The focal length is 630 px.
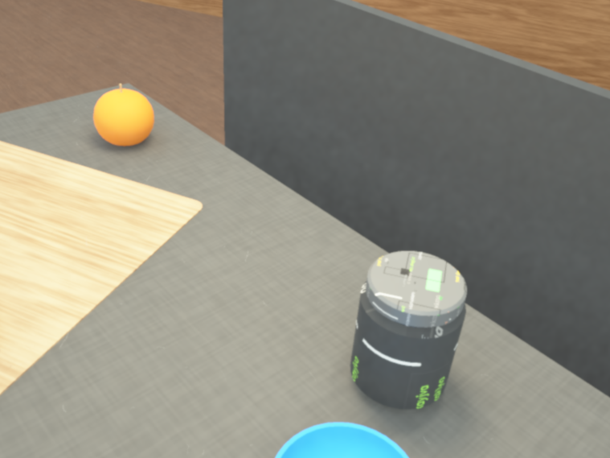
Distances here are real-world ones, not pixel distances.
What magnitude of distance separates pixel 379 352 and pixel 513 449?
120 millimetres

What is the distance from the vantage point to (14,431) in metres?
0.438

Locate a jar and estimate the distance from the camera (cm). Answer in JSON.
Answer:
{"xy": [407, 329], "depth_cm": 42.6}

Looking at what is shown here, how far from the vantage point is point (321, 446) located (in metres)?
0.427

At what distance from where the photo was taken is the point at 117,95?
0.749 m

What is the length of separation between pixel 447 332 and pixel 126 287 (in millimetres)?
293

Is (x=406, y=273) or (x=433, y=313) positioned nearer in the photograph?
(x=433, y=313)

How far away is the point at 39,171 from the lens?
71.8 cm

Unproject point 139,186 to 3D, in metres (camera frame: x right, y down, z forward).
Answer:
(-0.185, -0.048, 0.705)

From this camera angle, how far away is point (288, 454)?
413 mm

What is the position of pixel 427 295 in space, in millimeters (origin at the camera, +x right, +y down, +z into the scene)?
(84, 46, 431)

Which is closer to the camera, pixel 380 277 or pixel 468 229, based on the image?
pixel 380 277

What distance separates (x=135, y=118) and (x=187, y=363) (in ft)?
1.177

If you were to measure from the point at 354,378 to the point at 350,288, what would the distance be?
11.6cm

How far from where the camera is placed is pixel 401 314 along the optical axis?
42.1 centimetres

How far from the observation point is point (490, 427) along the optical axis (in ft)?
1.529

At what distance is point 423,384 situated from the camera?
0.453 m

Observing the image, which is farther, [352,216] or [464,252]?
[352,216]
